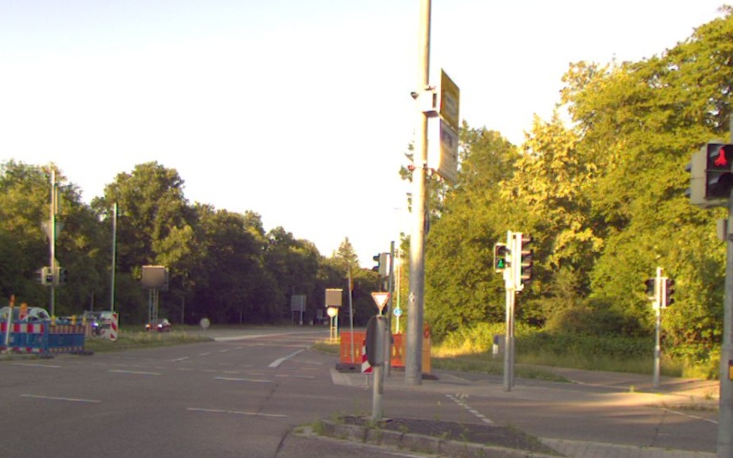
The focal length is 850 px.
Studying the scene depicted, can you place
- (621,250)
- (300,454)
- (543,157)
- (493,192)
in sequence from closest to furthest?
(300,454) → (621,250) → (493,192) → (543,157)

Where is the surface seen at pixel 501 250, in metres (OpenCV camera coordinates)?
(3.04, 0.50, 19.43)

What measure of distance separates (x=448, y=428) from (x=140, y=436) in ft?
10.9

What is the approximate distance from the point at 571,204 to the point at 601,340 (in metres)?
20.4

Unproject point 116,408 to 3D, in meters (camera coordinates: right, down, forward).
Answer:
(-3.29, 2.26, 10.84)

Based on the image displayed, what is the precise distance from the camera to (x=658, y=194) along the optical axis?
44.4m

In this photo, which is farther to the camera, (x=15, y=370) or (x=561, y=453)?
(x=15, y=370)

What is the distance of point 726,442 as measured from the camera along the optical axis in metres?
10.1

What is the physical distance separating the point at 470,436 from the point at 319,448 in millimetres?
1625

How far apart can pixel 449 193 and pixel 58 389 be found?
53.9 metres

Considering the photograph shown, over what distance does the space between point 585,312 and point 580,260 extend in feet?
44.0

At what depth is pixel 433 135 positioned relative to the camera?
64.8ft

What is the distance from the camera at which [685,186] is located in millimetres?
9347

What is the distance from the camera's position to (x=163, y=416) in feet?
33.7

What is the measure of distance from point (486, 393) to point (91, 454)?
1003 centimetres

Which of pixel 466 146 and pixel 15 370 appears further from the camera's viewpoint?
pixel 466 146

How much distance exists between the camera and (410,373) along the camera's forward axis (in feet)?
65.6

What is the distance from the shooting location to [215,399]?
12.7 metres

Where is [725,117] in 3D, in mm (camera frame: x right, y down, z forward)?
(3715, -1093, 9153)

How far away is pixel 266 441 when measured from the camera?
8.61m

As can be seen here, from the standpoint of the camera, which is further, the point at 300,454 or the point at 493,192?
the point at 493,192

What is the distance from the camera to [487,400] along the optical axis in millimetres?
14621

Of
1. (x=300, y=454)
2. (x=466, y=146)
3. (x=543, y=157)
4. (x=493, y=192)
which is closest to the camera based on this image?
(x=300, y=454)
